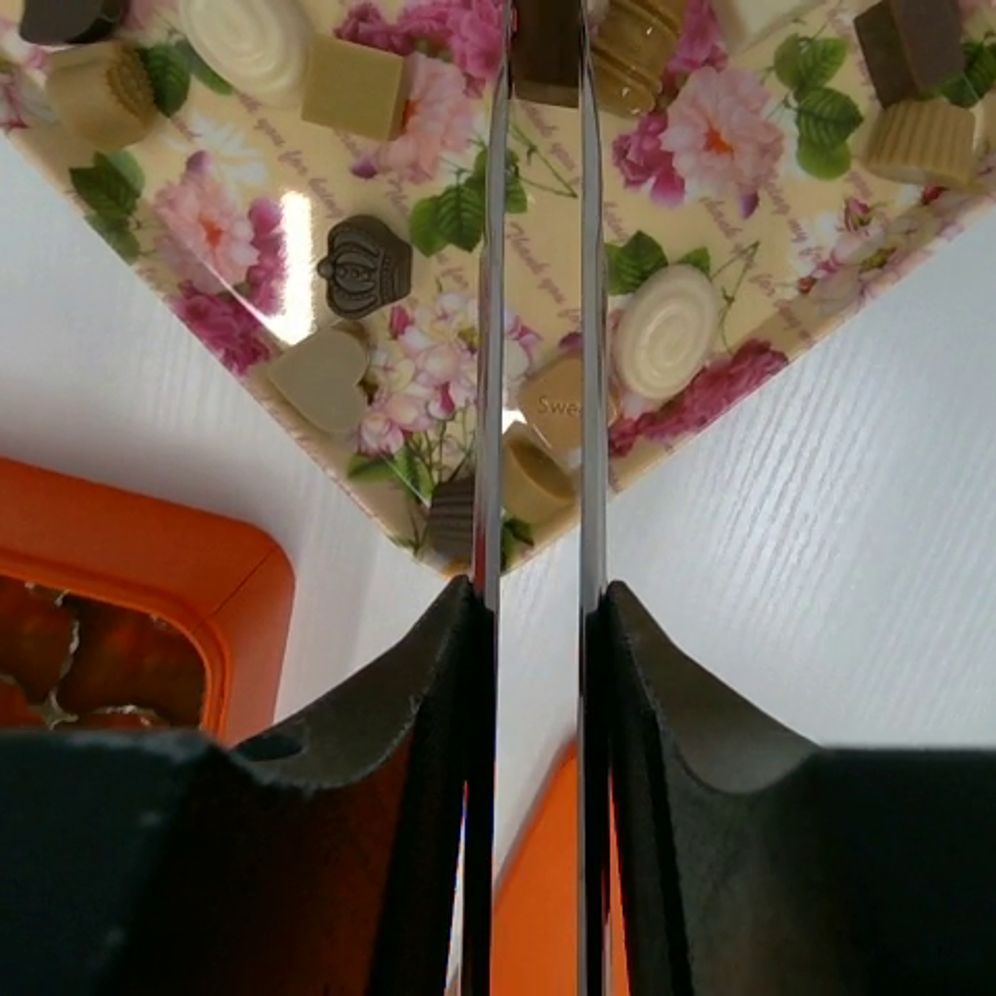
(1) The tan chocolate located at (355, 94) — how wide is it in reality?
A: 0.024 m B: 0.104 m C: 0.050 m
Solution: A
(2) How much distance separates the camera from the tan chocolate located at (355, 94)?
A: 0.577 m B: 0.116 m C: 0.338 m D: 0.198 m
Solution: D
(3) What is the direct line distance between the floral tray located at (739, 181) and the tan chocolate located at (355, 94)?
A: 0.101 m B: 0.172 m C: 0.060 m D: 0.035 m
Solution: A
